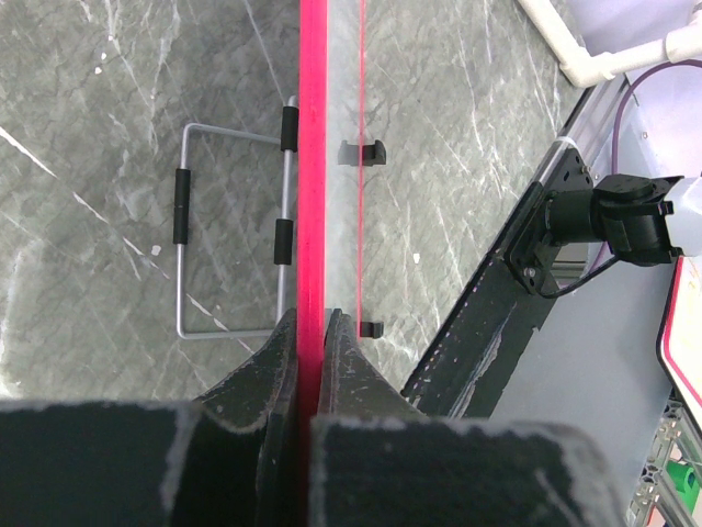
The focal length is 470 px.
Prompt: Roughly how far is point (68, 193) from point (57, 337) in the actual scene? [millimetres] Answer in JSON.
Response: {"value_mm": 90}

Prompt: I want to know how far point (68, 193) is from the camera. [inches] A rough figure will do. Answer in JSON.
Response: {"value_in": 11}

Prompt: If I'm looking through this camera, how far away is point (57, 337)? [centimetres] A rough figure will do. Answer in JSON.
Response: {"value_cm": 29}

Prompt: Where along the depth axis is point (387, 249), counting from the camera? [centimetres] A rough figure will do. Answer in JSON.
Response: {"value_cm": 45}

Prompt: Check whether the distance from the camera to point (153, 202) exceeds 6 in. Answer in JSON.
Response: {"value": true}

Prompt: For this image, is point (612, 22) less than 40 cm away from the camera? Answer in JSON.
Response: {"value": false}

